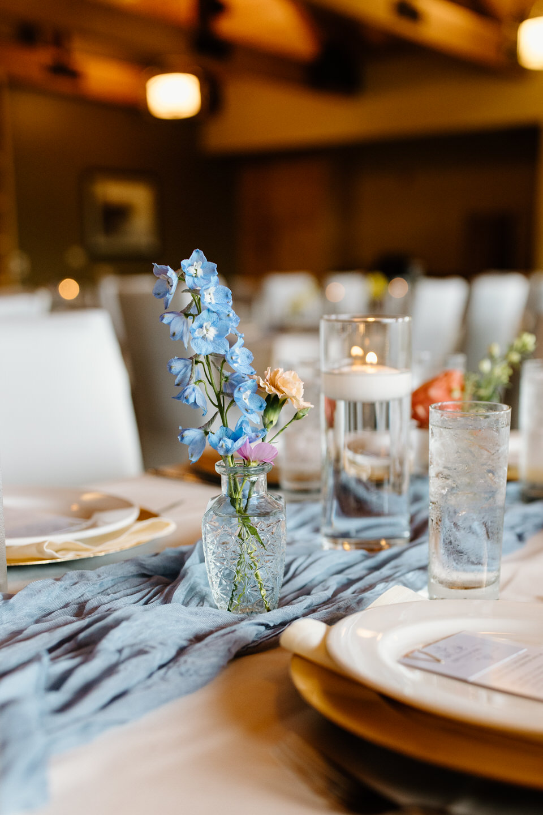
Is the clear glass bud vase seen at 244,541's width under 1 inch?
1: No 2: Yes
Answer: 1: No
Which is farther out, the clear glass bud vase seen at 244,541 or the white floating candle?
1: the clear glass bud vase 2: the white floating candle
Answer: 2: the white floating candle
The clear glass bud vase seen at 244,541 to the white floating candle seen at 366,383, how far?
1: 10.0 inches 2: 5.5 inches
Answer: 1: 10.0 inches
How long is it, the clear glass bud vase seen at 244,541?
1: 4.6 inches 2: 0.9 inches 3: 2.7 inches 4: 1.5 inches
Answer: 1: 4.6 inches
